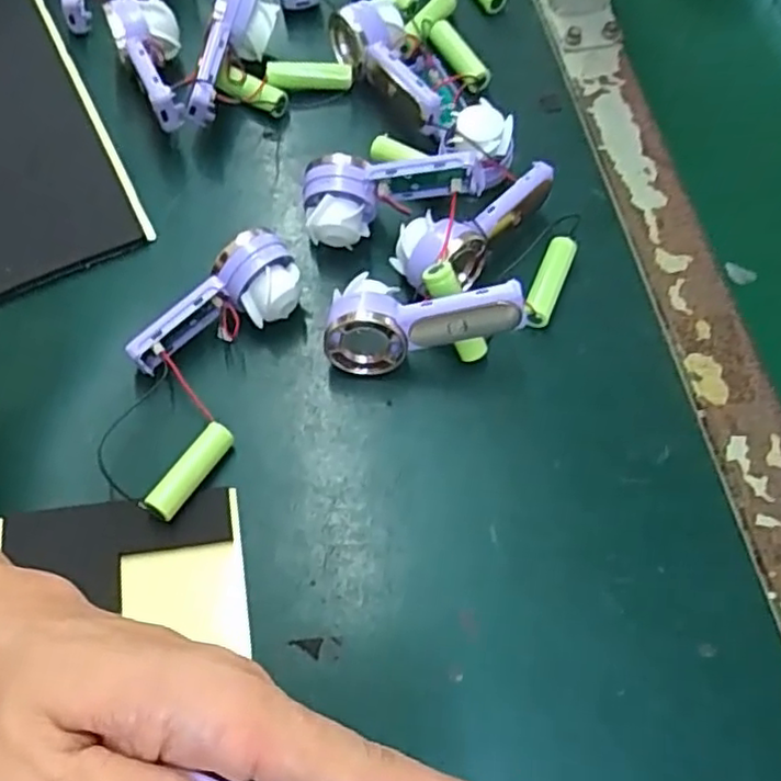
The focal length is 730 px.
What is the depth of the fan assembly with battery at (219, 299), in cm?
34.3
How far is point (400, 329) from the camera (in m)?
0.328
